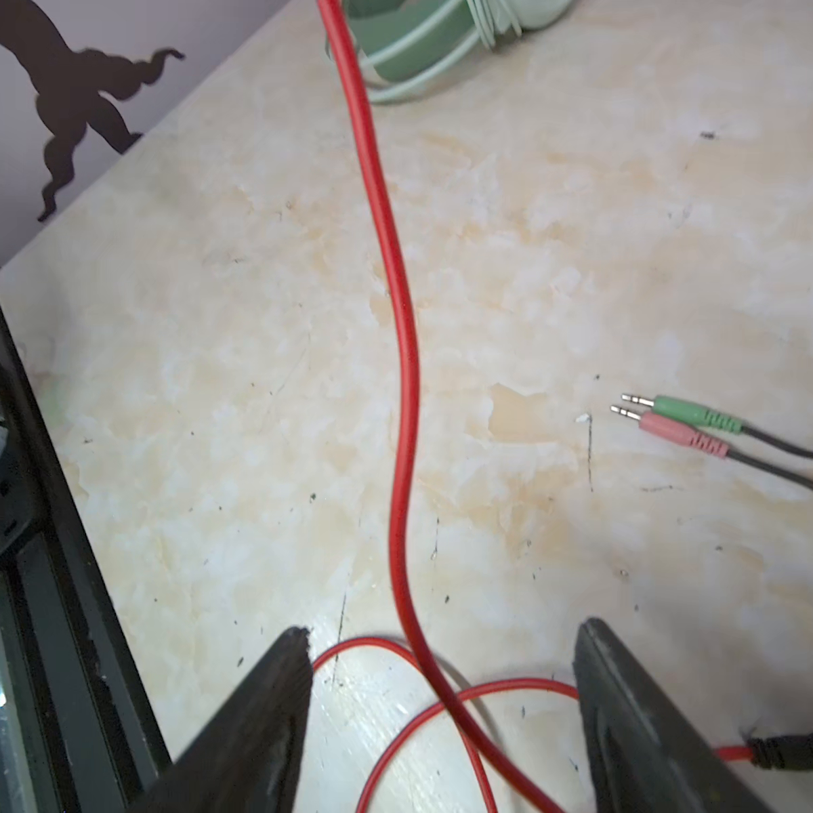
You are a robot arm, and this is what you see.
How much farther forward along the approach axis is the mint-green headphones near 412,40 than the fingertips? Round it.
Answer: Roughly 13 inches.
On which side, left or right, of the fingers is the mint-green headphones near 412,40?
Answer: Left.
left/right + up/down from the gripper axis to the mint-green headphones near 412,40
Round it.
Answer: Left by 1 inch; up by 6 inches.
